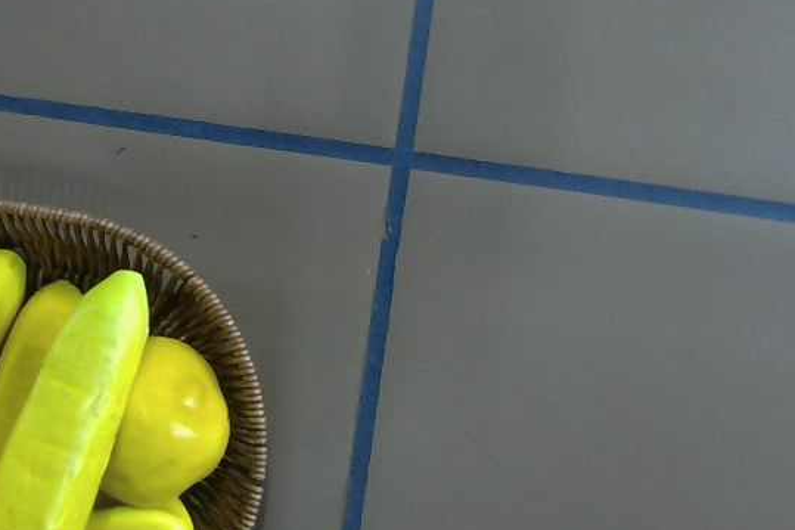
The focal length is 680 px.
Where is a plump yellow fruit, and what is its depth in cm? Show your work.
Pixel: (173, 431)
Opposite edges: (125, 413), (226, 445)
Apparent size = sqrt((226 - 125)**2 + (445 - 413)**2) = 106 px
True size ~ 5.1 cm
Distance from the camera = focal length * true size / apparent size = 680 * 5.1 / 106 = 32.7 cm
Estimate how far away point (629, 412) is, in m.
0.368
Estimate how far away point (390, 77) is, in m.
0.384
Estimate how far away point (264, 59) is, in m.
0.388
